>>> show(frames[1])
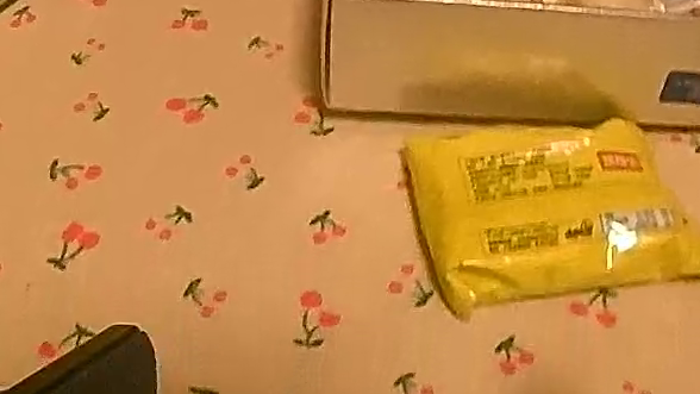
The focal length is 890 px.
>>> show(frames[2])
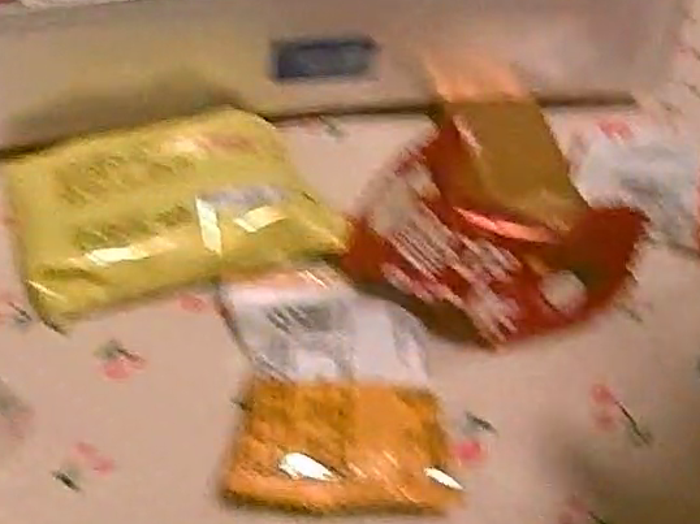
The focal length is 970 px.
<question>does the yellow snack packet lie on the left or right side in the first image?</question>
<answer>Right.</answer>
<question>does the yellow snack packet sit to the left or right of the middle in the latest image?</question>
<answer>Left.</answer>
